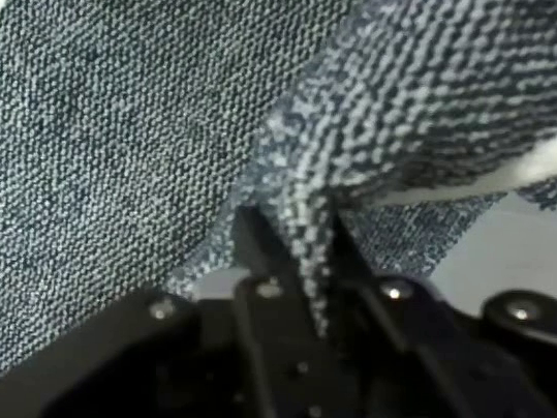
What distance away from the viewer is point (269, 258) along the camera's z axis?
144 mm

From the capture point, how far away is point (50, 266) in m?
0.31

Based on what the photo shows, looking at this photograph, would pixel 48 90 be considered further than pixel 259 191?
Yes

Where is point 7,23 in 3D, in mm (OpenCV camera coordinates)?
(-113, -78, 301)

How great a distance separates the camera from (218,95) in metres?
0.30

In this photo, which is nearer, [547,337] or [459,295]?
[547,337]

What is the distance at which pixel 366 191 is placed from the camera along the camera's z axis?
17.1cm

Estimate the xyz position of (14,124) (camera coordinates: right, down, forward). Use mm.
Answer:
(-110, -35, 304)

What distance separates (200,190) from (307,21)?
80mm

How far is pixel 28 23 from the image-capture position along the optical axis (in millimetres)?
301

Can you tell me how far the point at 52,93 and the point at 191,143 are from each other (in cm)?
6.2

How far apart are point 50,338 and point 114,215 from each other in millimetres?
63

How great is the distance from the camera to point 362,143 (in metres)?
0.17

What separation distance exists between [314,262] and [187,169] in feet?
0.54

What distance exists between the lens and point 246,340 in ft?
0.37

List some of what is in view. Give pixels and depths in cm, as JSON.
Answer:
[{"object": "towel", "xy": [114, 87], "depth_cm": 30.6}]

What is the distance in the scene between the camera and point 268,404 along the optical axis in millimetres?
94

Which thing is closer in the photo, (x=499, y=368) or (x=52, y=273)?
(x=499, y=368)
